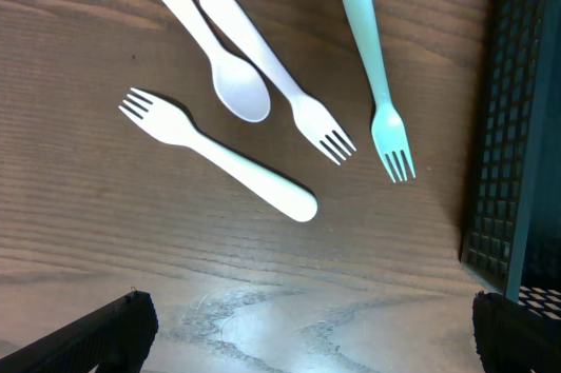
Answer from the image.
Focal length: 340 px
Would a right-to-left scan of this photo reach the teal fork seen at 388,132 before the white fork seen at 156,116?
Yes.
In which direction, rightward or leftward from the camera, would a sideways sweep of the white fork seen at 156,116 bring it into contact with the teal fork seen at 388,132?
Rightward.
